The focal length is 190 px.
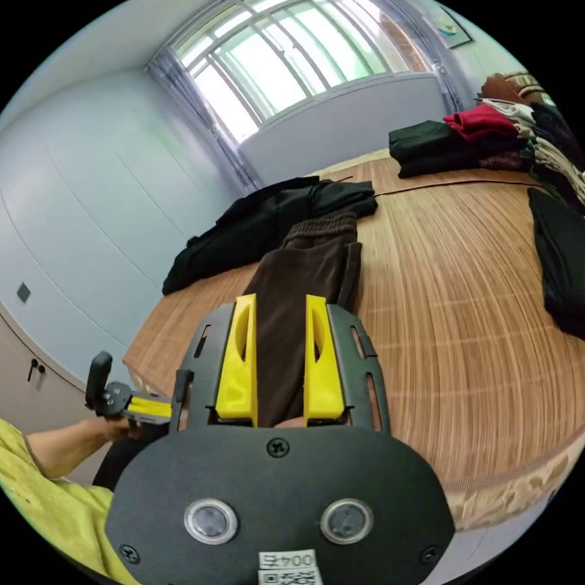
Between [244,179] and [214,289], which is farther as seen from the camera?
[244,179]

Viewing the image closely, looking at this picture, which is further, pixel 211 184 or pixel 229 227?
pixel 211 184

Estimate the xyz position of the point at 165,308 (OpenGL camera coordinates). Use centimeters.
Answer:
(-63.3, -6.9, -80.0)

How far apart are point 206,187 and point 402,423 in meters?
2.546

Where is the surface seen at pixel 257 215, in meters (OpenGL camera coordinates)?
(-0.129, 0.290, -0.663)

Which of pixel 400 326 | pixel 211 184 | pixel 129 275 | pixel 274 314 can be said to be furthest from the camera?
pixel 211 184

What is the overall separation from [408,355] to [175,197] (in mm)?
2233

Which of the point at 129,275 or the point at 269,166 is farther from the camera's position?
the point at 269,166

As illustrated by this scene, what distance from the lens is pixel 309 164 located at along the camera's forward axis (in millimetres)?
1901

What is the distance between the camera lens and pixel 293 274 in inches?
15.81

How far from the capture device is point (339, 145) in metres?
1.630

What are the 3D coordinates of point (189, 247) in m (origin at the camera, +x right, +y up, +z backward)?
(-0.525, 0.237, -0.863)

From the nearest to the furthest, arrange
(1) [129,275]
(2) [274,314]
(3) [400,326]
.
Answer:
(3) [400,326]
(2) [274,314]
(1) [129,275]

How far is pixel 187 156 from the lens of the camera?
168.5 cm

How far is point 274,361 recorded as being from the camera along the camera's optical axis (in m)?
0.282

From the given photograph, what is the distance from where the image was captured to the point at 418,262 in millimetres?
318

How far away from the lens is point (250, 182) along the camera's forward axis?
85.20 inches

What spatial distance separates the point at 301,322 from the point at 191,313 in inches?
20.16

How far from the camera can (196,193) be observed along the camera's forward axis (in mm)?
1804

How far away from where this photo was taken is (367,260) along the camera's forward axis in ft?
1.295

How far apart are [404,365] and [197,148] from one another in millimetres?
2838

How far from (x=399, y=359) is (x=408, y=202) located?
493 millimetres

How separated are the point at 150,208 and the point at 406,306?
2042 mm
